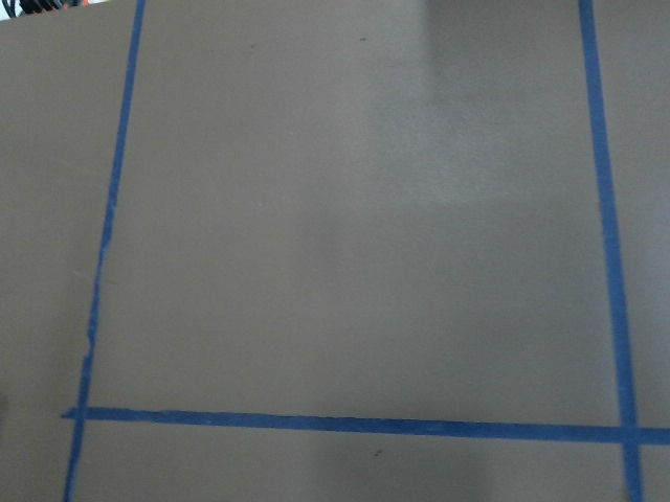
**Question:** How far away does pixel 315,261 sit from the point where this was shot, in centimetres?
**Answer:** 37.8 centimetres

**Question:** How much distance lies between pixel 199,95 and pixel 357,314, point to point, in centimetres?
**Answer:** 24.7 centimetres

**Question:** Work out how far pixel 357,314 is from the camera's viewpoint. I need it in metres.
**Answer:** 0.361 metres

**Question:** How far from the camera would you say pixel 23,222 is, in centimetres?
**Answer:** 45.0 centimetres

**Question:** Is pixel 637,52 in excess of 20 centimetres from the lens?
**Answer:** yes

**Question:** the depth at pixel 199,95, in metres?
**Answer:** 0.439 metres

